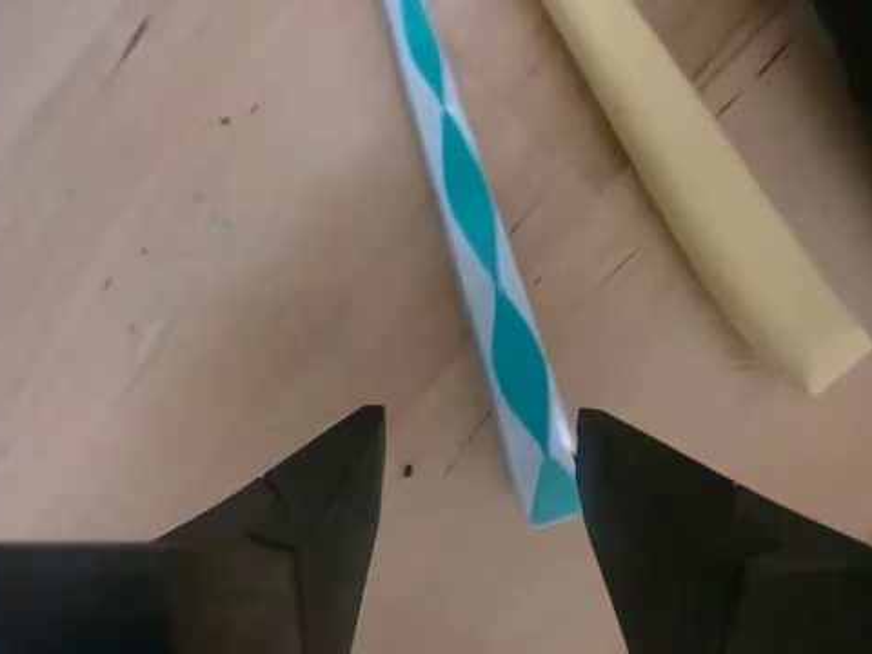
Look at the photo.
<question>If you push the yellow handle at <760, 278> sideways from its left side, as seen from the camera, does it move toward the gripper or away from the gripper?</question>
<answer>away from the gripper</answer>
<question>If I drag the yellow handle at <760, 278> straight toward the teal-patterned stick at <525, 398>, which way does it move in the image, left or right?</question>
<answer>left</answer>
